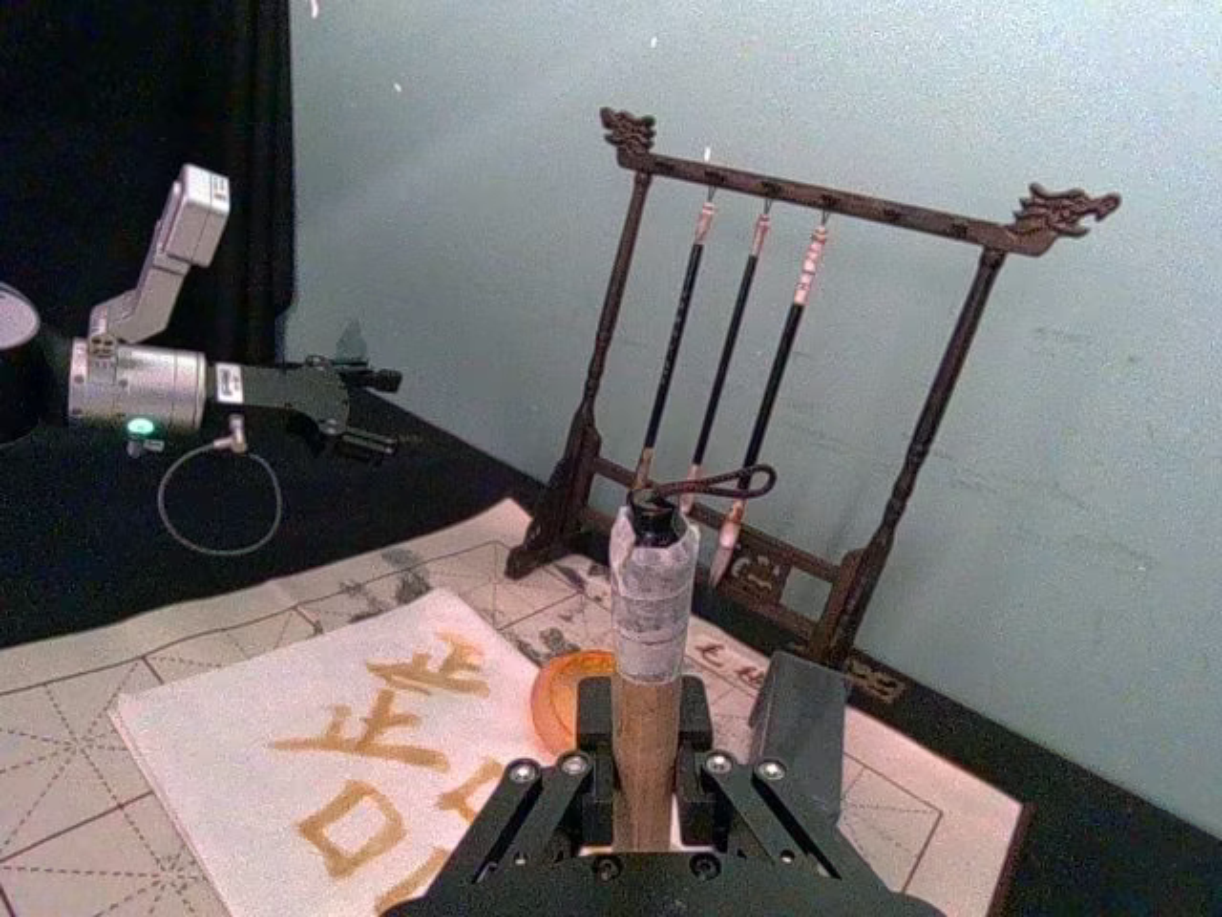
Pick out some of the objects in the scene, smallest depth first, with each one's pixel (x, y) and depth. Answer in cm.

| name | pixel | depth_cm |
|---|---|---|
| calligraphy practice mat | [83, 830] | 34.2 |
| white paper sheet | [333, 774] | 39.7 |
| orange dish | [554, 692] | 47.6 |
| hanging calligraphy brush | [730, 530] | 54.4 |
| dark wooden brush rack | [760, 564] | 55.4 |
| hanging calligraphy brush | [642, 472] | 58.1 |

